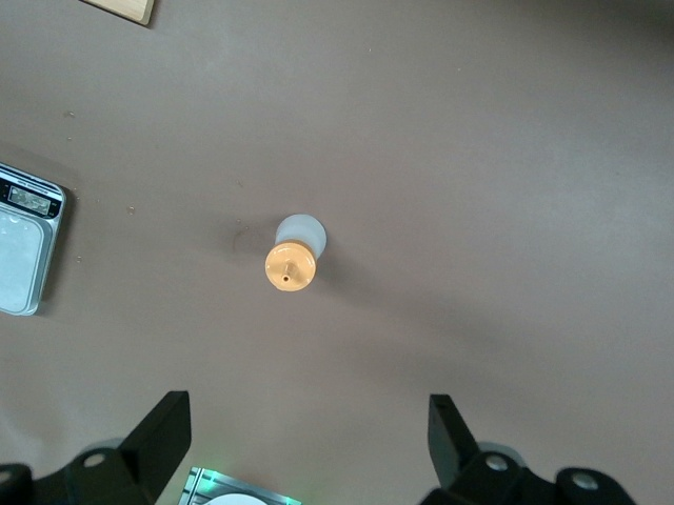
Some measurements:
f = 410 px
gripper translation to the bottle at (291,264):
37 millimeters left / 19 millimeters up / 264 millimeters forward
